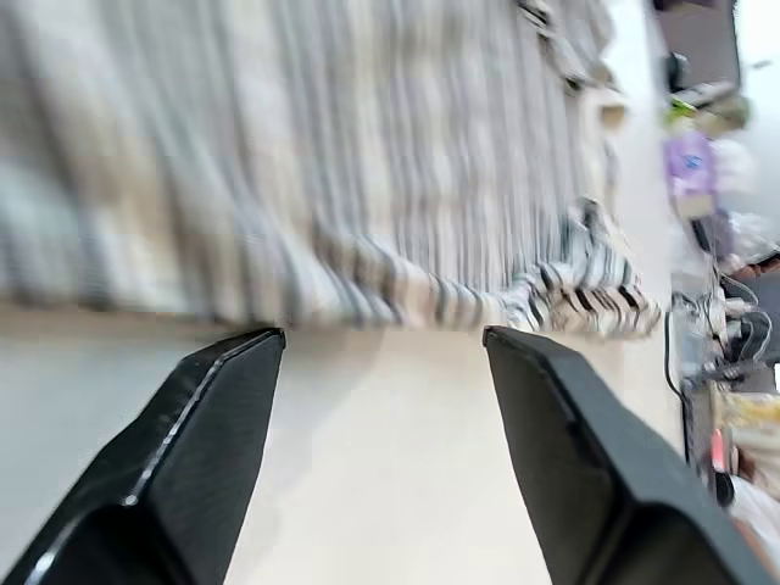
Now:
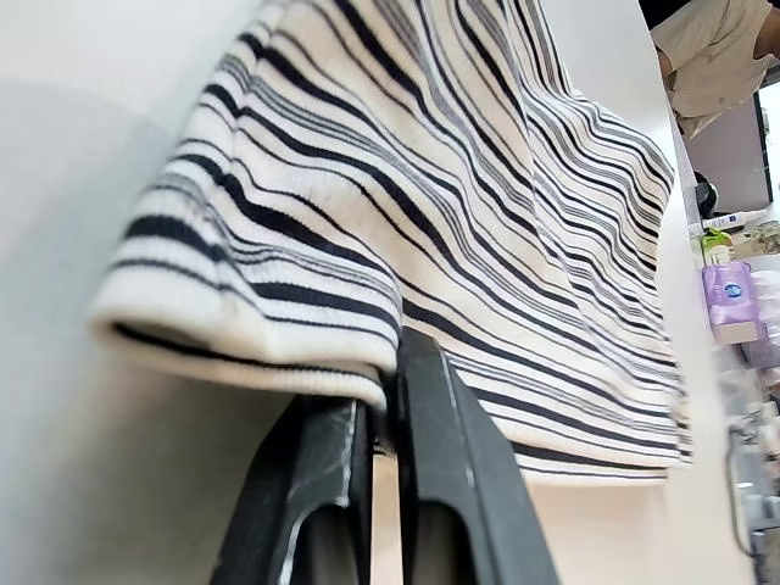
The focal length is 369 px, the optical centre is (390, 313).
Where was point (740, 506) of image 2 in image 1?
[676, 344]
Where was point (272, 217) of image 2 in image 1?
out of view
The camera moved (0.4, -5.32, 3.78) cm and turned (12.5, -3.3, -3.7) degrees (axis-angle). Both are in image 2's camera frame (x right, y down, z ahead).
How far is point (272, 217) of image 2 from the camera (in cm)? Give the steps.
In image 1: out of view, so can't triangulate
Depth by eye ≈ 7.5 cm
